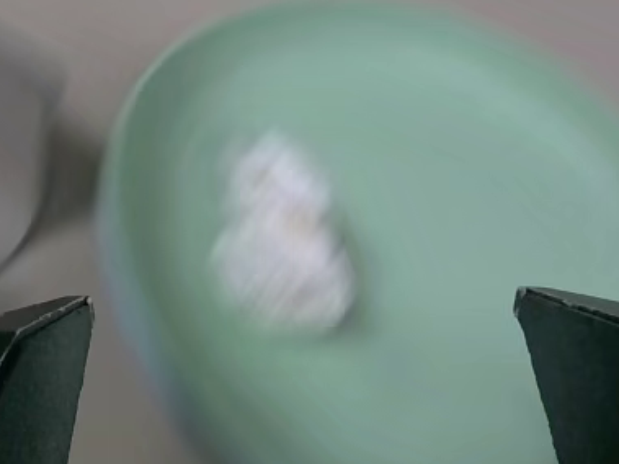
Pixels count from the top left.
additional distance the point at (x=399, y=182) beyond the point at (x=618, y=391)	12.0 centimeters
more distant: the point at (x=592, y=441) or the point at (x=556, y=245)	the point at (x=556, y=245)
estimated 3D distance, the point at (x=618, y=391) to the point at (x=430, y=208)	12.1 centimeters
more remote of the point at (x=232, y=339) and the point at (x=430, y=208)	the point at (x=430, y=208)
measured distance the point at (x=399, y=182) to the point at (x=556, y=245)	5.2 centimeters
